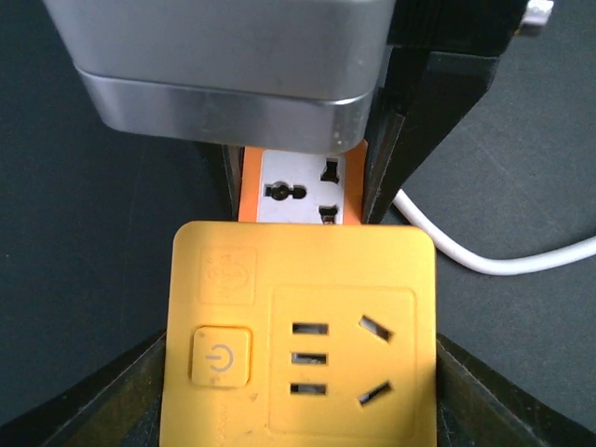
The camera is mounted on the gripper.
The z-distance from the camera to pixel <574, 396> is 16 cm.
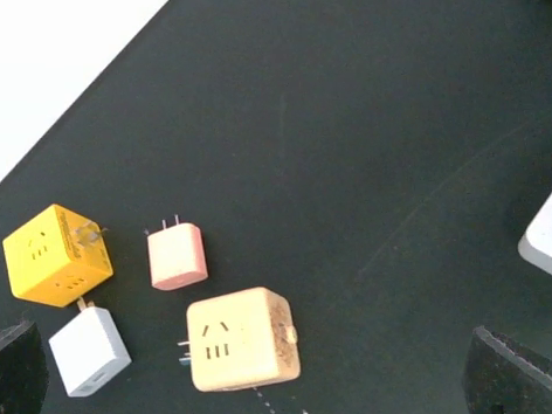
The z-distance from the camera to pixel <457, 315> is 31 cm.
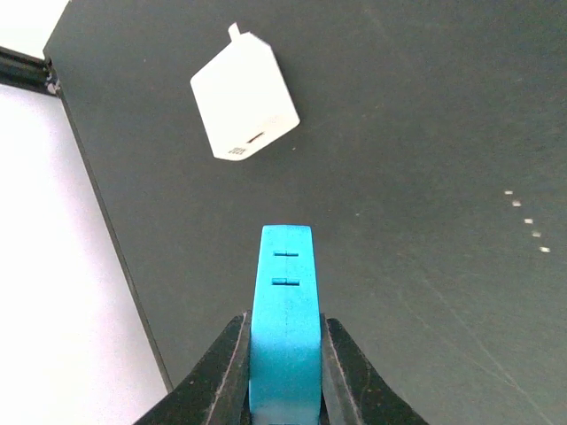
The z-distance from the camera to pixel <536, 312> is 14 cm.
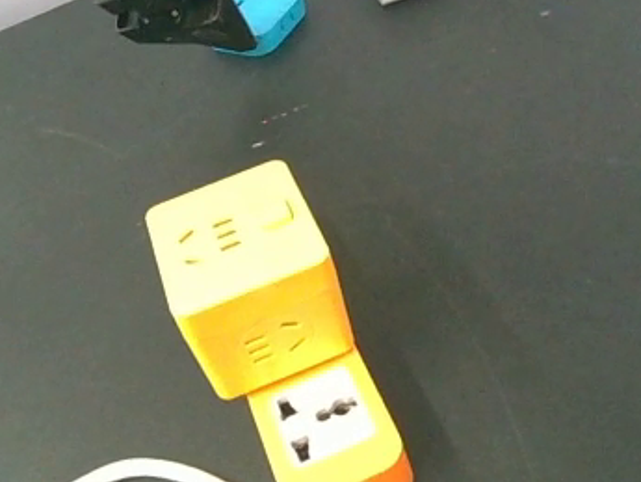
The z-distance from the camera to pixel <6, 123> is 51 cm.
